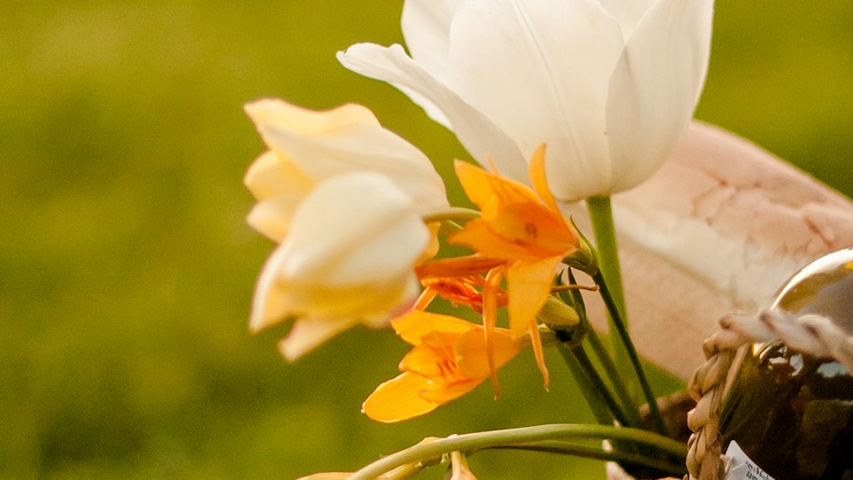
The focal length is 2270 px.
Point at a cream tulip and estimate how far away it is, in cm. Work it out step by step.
Pixel: (560, 51)
Endpoints: (345, 65), (708, 36)
Apparent size = sqrt((708 - 345)**2 + (65 - 36)**2) = 364 px
Real size ~ 9.2 cm
Distance = focal length * real size / apparent size = 2270 * 9.2 / 364 = 57.4 cm
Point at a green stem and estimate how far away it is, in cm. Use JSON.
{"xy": [520, 443], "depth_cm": 56.0}
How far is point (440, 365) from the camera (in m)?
0.560
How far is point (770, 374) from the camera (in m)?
0.576
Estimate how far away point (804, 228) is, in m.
0.680
